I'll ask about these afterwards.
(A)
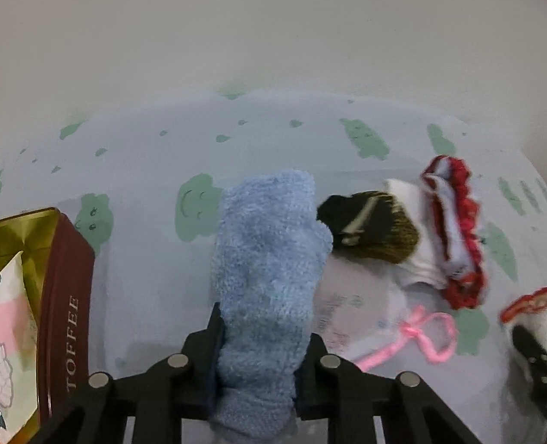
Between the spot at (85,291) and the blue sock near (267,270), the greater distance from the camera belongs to the spot at (85,291).
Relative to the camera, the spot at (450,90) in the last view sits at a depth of 30.3 cm.
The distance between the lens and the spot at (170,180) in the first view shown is 20.8 cm.
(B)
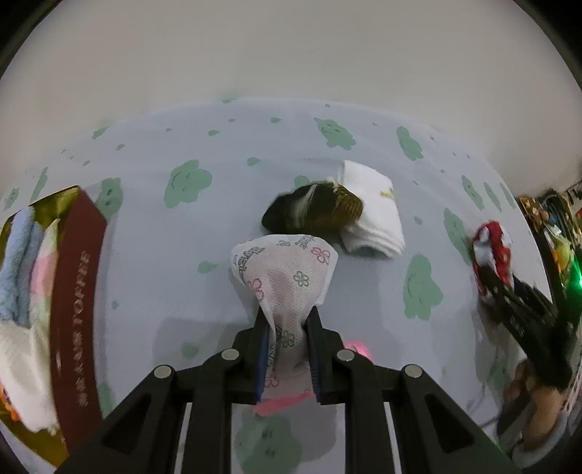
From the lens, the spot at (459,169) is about 28.0 cm away.
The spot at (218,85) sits 23.5 cm from the camera.
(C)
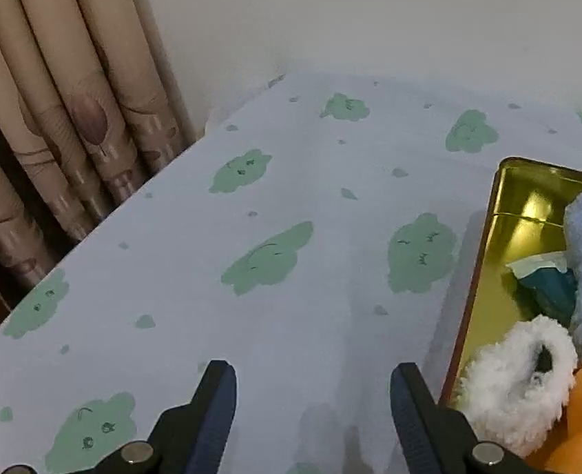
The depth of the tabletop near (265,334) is 23.5 cm.
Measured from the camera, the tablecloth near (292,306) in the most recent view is 24.6 cm away.
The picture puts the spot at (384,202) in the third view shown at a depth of 30.4 cm.
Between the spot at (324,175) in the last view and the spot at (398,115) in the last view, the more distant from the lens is the spot at (398,115) in the last view.
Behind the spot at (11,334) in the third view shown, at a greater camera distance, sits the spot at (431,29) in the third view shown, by 13.4 cm.
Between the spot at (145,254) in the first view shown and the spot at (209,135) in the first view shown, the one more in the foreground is the spot at (145,254) in the first view shown.
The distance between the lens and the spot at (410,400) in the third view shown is 9.4 cm.
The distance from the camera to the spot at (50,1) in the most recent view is 46.3 cm.
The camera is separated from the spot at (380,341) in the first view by 14.8 cm.
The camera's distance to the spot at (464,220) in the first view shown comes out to 15.7 cm.
